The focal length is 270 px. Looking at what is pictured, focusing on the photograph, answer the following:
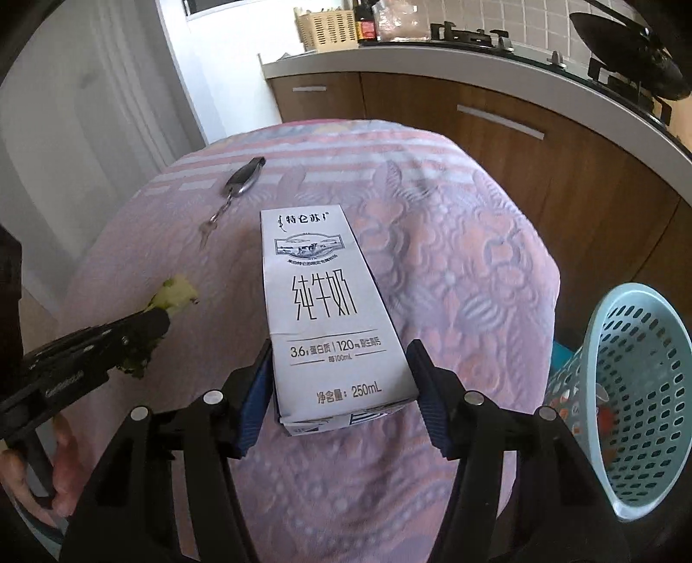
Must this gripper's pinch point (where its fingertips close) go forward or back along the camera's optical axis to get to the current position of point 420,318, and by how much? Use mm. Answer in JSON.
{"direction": "forward", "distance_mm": 23}

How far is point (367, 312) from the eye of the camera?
0.383ft

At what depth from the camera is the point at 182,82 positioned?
462mm

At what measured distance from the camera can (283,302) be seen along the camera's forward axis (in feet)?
0.382

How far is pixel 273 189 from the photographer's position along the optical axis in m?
0.260

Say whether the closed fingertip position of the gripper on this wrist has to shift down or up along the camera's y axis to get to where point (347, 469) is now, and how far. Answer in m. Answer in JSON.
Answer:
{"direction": "down", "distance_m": 0.057}

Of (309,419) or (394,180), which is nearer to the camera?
(309,419)

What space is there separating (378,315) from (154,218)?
1.066 ft

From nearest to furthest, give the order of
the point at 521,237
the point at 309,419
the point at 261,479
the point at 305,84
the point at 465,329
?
the point at 309,419 < the point at 261,479 < the point at 465,329 < the point at 521,237 < the point at 305,84

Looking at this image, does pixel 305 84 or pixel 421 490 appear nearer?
pixel 421 490

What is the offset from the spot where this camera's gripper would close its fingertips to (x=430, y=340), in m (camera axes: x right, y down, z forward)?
(0.047, -0.004, 0.014)

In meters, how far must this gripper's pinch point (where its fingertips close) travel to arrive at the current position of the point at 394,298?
0.052

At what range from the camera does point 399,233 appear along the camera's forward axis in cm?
19.4

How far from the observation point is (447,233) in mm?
187

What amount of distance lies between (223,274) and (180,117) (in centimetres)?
98.5

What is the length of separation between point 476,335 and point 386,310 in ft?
0.217

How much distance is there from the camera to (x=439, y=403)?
77 mm

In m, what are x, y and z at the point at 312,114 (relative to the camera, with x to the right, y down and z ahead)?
(-0.088, -0.454, 0.616)

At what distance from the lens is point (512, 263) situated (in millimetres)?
168

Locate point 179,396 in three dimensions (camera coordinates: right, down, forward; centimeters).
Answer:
(-11.3, 7.7, 14.3)

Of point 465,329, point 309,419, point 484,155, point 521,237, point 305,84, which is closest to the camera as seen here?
point 309,419

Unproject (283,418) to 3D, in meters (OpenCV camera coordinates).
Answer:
(-0.023, 0.050, 0.088)

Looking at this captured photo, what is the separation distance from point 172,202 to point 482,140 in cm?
46.5

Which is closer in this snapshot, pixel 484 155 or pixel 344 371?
pixel 344 371

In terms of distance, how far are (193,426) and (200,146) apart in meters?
0.938

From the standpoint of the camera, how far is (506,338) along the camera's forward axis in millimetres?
139

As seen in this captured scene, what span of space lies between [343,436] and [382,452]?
0.073ft
